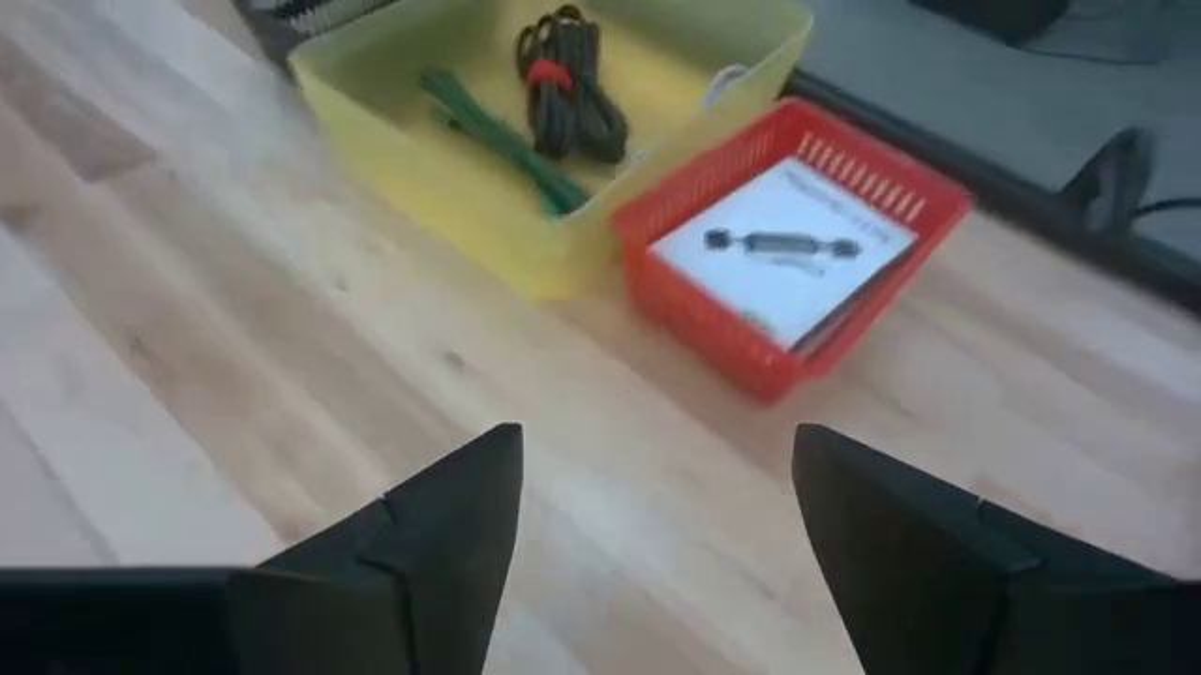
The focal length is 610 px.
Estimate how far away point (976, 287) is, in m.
0.346
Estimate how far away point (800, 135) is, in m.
0.341
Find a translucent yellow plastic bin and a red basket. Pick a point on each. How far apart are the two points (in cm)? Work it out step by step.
Translucent yellow plastic bin: at (672, 40), depth: about 43.8 cm
Red basket: at (914, 195), depth: about 31.6 cm
Gap across the image: about 18.0 cm
Depth gap = 43.8 - 31.6 = 12.2 cm
Total distance = sqrt(gap across the image^2 + depth gap^2) = sqrt(18.0^2 + 12.2^2) = 21.7 cm
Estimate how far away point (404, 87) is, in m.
0.375
